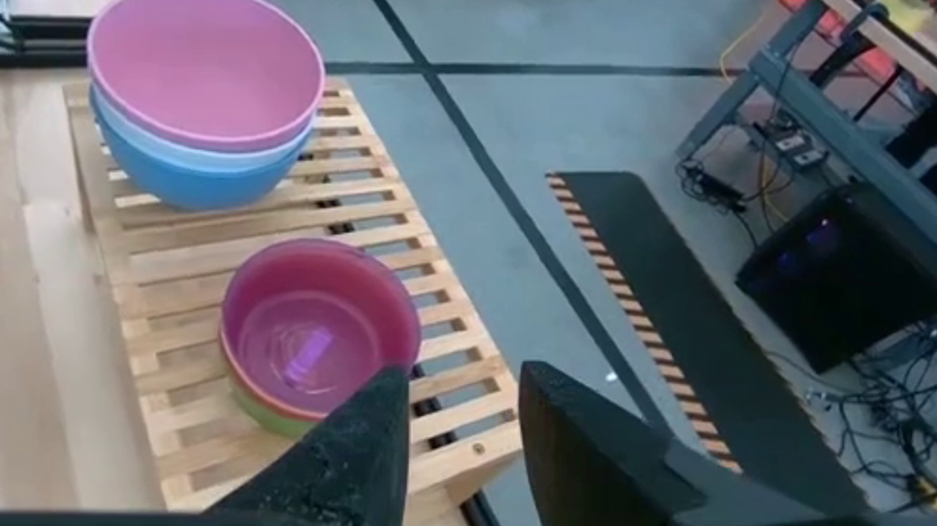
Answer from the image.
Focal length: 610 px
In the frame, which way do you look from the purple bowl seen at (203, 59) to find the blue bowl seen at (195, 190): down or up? down
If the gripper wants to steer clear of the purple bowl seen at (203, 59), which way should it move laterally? right
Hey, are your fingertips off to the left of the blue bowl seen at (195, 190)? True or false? false
